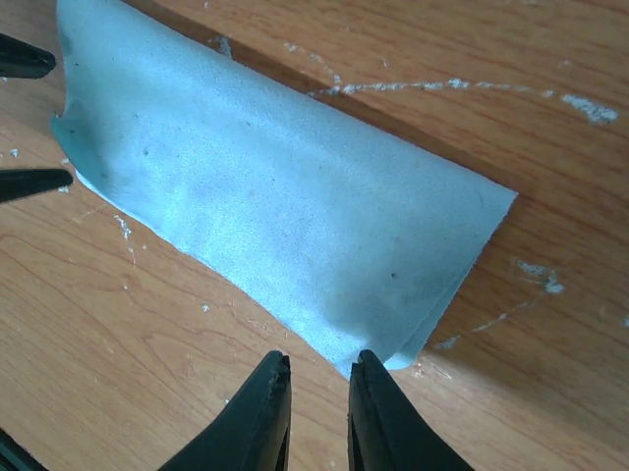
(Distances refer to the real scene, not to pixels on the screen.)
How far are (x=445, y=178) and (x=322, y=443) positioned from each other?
3.76 inches

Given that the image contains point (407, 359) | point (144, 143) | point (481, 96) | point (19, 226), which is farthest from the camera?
point (19, 226)

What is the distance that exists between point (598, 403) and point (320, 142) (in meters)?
0.092

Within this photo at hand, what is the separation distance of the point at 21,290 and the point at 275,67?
6.58 inches

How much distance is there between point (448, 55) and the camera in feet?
0.280

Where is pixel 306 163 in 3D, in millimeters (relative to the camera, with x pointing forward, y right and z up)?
(102, -2, 19)

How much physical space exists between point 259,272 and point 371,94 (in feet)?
0.201

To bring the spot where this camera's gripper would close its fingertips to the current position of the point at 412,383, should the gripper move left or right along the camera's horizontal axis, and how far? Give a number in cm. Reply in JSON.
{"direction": "right", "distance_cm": 2.6}

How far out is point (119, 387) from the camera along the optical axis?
0.167 m

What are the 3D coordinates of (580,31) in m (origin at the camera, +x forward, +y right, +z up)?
(0.075, 0.053, 0.040)

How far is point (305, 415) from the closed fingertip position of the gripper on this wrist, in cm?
4.3

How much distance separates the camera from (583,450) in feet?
0.310

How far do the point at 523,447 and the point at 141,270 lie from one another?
5.30 inches

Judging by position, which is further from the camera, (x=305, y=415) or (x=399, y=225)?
(x=305, y=415)

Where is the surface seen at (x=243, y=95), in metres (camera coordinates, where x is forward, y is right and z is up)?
(0.102, -0.019, 0.037)

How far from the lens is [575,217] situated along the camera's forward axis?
83mm

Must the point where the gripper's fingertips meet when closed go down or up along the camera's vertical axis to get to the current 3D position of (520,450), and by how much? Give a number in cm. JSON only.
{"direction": "down", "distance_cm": 2.5}

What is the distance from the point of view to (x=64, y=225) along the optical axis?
156 mm

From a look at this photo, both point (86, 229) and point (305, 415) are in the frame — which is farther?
point (86, 229)

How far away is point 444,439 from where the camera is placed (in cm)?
10.9

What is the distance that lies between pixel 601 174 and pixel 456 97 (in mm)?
34

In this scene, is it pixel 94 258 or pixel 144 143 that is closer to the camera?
pixel 144 143

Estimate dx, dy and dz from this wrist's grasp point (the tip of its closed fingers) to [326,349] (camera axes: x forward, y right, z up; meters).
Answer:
(0.021, 0.002, -0.003)

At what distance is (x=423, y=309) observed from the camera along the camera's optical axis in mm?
101

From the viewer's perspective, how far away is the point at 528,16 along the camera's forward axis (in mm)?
78

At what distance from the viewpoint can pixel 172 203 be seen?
0.128 m

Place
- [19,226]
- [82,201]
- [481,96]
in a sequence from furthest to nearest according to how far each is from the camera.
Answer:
1. [19,226]
2. [82,201]
3. [481,96]
